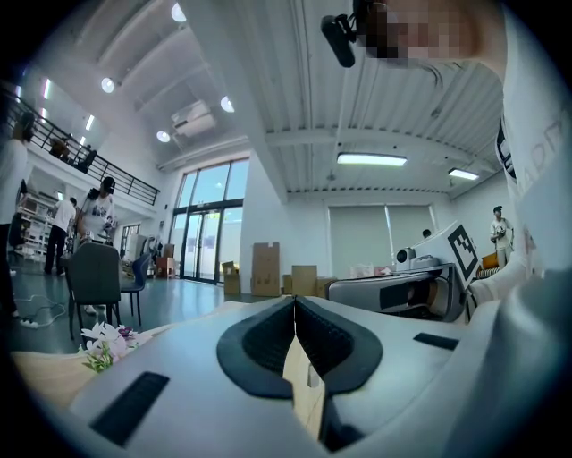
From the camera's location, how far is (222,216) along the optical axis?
3.921m

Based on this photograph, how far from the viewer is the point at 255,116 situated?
1.331 meters

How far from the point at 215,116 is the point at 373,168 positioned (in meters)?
4.792

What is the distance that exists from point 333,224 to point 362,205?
39.58 inches

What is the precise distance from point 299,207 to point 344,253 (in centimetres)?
168.1

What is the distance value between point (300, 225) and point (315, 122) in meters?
2.368

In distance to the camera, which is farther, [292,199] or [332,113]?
[292,199]

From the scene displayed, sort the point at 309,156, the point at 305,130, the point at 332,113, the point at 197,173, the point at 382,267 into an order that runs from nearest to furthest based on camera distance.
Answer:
1. the point at 332,113
2. the point at 305,130
3. the point at 309,156
4. the point at 382,267
5. the point at 197,173

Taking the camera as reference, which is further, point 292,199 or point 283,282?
point 292,199

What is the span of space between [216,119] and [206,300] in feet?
16.881

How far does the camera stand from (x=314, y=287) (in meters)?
3.009

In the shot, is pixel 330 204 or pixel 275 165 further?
pixel 330 204

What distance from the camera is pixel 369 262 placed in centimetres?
319.9

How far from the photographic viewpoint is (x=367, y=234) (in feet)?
11.001

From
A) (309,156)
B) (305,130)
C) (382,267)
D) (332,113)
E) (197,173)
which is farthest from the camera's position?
(197,173)

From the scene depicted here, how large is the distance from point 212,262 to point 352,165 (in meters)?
4.397

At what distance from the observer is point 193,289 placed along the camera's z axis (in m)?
2.792

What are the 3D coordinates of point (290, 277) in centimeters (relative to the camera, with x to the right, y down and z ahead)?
(5.7, 120.1, 317.4)

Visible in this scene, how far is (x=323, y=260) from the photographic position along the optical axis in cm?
325.5

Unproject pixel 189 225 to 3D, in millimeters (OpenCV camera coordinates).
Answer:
(-3414, -92, 4070)

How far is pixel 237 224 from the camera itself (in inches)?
149.43

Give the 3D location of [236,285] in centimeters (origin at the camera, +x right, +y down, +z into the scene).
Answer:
(-119.0, 130.9, 283.2)

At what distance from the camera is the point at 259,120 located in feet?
4.850
